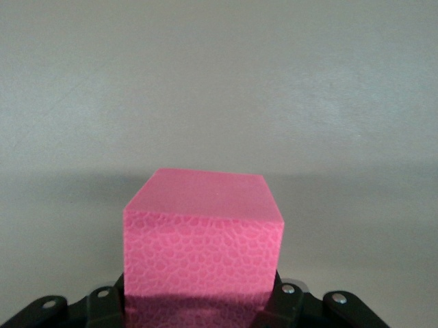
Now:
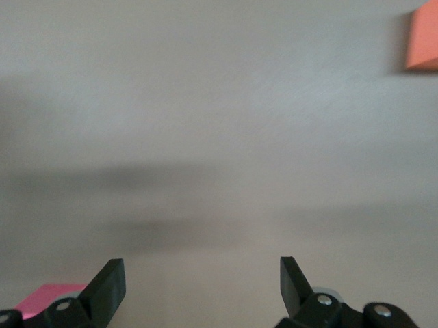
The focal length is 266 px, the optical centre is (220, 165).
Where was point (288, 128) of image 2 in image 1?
[410, 109]
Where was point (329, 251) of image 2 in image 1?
out of view
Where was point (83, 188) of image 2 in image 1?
[142, 176]
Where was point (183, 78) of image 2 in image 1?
[280, 42]
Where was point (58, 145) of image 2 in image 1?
[115, 119]
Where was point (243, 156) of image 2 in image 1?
[351, 142]
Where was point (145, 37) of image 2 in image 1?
out of view
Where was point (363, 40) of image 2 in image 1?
out of view
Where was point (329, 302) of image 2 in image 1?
on the gripper
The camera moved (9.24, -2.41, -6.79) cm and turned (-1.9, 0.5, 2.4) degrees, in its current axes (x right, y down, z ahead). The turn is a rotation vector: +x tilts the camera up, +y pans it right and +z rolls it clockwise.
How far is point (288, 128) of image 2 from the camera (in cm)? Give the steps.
In image 1: (410, 109)
Lens distortion: small
Without the rotation = (410, 109) rotated by (1.9, -0.5, -2.4) degrees = (405, 92)
Shift in x = 405 - 288 = 117 px
Pixels from centre = 405 - 220 = 185 px
Depth = (focal length × move right - pixels from centre × move ahead) / shift = (266 × 9.24 - 185 × (-6.79)) / 117 = (2457.84 - (-1256.15)) / 117 = 3713.99 / 117 = 31.7 cm
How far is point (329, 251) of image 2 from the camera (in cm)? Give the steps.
In image 1: out of view, so can't triangulate
Depth ≈ 32.8 cm
